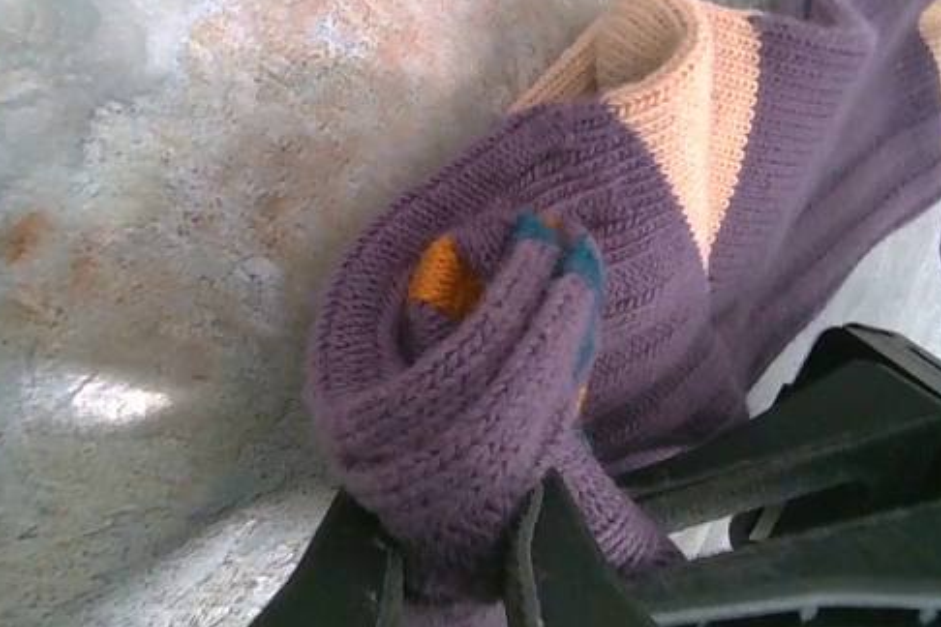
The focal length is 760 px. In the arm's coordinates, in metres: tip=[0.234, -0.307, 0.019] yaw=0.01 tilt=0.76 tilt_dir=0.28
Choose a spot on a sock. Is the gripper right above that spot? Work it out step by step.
Sock: pixel (570, 304)
Where the gripper would land: (377, 416)
Error right in the picture ≈ 0.006 m
Error up in the picture ≈ 0.024 m
Picture right, in the arm's axes = (cos(yaw), sin(yaw)) = (cos(0.01), sin(0.01)) = (1.000, 0.010)
Picture up, in the arm's axes = (-sin(yaw), cos(yaw)) = (-0.010, 1.000)
Move = error right × picture right + error up × picture up = 0.006 × (1.000, 0.010) + 0.024 × (-0.010, 1.000) = (0.006, 0.024) m
Target = tip + move = (0.234, -0.307) + (0.006, 0.024) = (0.240, -0.283) m
Distance to move = √(0.006² + 0.024²) = 0.025 m
Lined up (within 0.02 m)? 0.025 ≥ 0.02, so no
